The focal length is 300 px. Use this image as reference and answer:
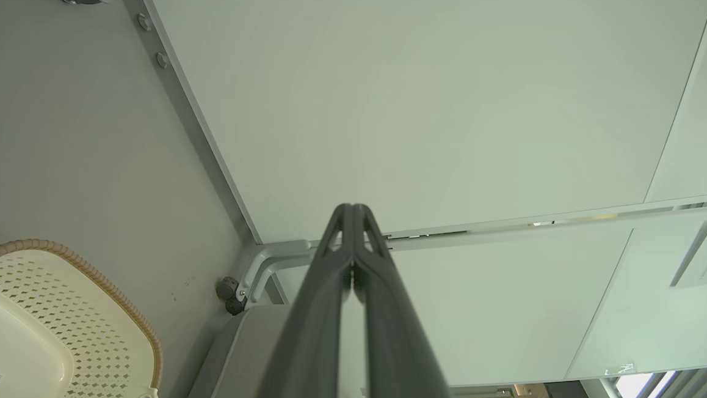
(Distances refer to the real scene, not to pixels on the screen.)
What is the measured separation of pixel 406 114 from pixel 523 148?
1.006 feet

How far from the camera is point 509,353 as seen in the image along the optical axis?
4.086 ft

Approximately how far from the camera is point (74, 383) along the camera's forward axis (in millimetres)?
414

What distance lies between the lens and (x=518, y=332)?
1.164m

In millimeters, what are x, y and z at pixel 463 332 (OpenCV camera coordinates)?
(429, 520, 1174)

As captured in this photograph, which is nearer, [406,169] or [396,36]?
[396,36]

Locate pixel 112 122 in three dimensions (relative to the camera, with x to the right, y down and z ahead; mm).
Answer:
(-470, -149, 553)

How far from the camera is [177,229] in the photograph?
2.296 feet

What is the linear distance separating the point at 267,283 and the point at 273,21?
78.9 centimetres

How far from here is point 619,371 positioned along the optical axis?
1.279 m

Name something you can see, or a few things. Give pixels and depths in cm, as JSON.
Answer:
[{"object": "basket", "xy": [43, 328], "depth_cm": 38.5}]

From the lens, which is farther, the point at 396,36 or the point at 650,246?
the point at 650,246

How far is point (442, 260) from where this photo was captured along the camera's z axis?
3.182ft

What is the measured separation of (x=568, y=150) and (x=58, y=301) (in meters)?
1.026

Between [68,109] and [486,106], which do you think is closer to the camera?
[68,109]

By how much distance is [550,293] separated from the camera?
1.037 m

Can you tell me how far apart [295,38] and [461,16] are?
340 mm

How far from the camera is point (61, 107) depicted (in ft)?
1.504
